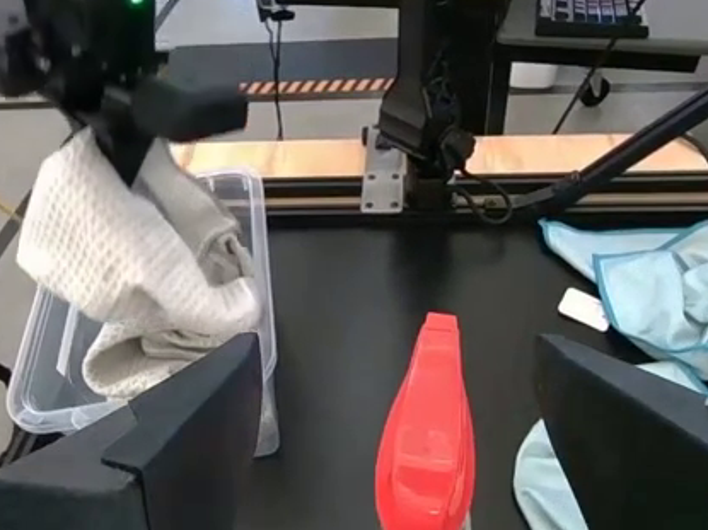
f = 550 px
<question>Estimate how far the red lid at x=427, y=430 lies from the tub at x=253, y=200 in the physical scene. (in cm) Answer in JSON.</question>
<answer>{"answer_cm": 34.7}</answer>
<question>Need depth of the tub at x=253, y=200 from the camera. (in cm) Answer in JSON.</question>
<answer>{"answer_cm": 50.8}</answer>
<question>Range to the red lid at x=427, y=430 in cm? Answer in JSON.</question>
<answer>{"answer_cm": 20.6}</answer>
